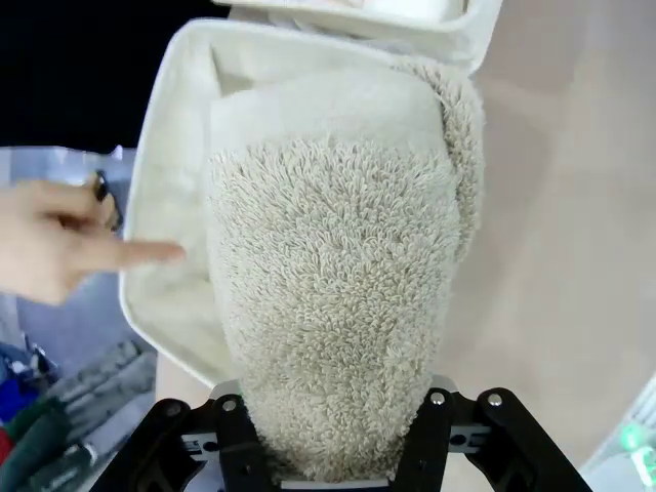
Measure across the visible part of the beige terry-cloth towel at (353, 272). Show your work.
Real span ≈ 6.1 cm
Edge pixels: (210, 272), (454, 272)
Span in the image = 454 - 210 = 244 px
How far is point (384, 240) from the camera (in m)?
0.082
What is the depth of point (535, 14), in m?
0.253
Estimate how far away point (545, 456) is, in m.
0.075
